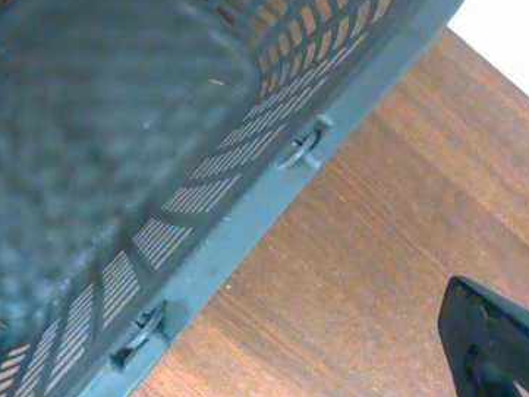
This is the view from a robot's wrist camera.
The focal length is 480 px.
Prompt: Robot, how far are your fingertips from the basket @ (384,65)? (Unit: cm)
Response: About 14.8 centimeters from the basket @ (384,65).

